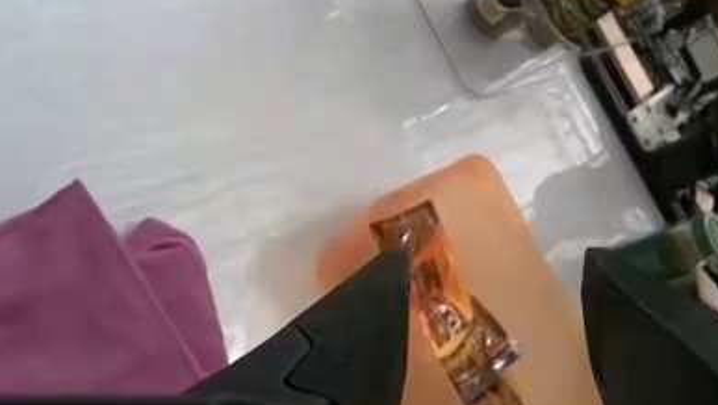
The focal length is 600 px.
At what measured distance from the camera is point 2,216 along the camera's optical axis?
0.28m

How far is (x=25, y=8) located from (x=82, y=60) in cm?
3.5

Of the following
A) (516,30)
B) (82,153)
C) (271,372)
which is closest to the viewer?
(271,372)

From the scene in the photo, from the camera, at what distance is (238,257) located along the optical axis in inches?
13.42

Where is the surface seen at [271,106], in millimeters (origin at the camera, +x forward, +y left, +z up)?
(391, 54, 61)

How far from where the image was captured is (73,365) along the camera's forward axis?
0.23m

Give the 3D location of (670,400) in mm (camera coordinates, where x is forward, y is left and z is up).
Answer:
(69, -38, -24)

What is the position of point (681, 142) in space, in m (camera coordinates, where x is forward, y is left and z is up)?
(0.633, -0.365, 0.068)

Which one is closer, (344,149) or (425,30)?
(344,149)

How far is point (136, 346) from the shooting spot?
0.25 m

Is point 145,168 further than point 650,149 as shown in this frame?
No

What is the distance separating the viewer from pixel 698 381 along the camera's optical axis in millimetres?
63

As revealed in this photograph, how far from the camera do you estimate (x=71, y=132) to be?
1.032ft

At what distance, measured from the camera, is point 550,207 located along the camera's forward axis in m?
0.53

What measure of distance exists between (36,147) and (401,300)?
0.27 metres

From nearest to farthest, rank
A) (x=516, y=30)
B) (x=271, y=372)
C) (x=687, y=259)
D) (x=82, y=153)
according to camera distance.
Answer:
(x=271, y=372)
(x=82, y=153)
(x=687, y=259)
(x=516, y=30)

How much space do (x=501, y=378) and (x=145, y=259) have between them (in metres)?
0.23

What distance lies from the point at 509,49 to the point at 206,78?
0.33m

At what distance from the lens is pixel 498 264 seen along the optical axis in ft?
1.30

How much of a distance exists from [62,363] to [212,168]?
144 mm

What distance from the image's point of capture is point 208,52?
0.38 meters

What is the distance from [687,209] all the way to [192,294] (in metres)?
0.60

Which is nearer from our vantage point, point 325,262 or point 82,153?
point 82,153
